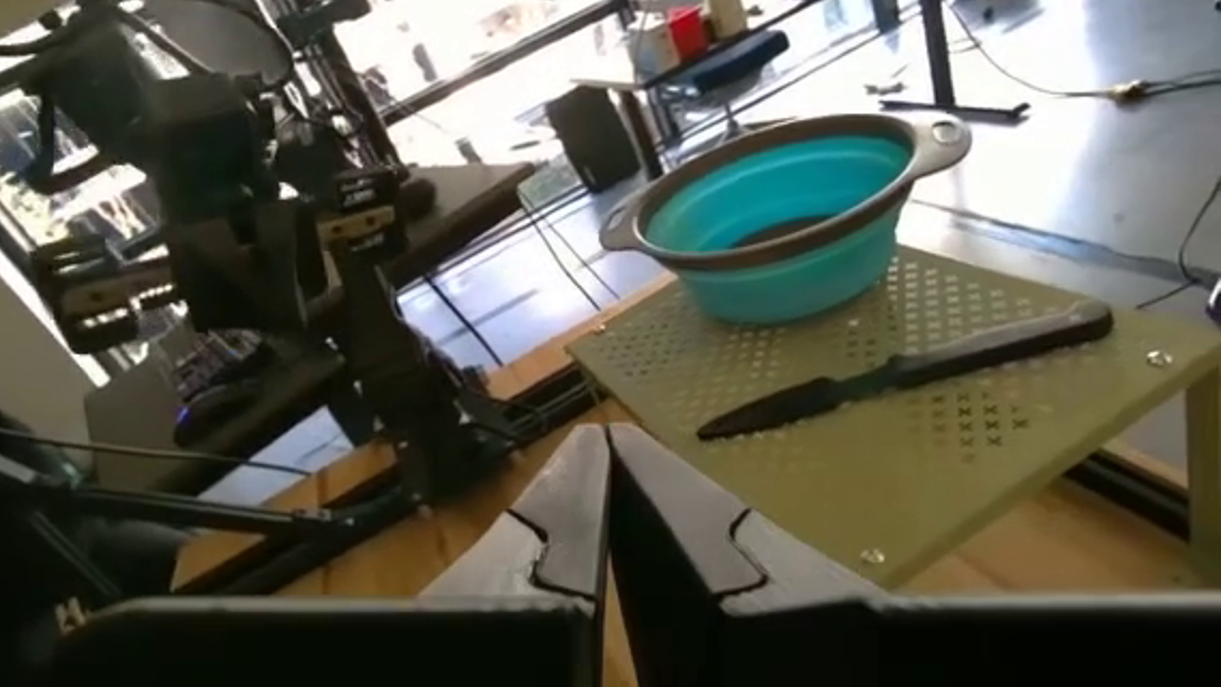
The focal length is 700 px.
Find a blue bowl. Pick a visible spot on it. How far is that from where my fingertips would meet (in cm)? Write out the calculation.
Where the fingertips would meet: at (615, 446), depth: about 10.9 cm
Blue bowl: at (765, 220), depth: about 56.2 cm
Ahead = object depth - fingertip depth = 56.2 - 10.9 = 45.3 cm
Right of the fingertips: about 16.6 cm
Down from the fingertips: about -10.6 cm
Distance = sqrt(ahead^2 + right^2 + down^2) = sqrt(45.3^2 + 16.6^2 + (-10.6)^2) = 49.4 cm
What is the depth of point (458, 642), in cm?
3.3
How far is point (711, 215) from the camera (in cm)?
56.1
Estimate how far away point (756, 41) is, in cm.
299.0
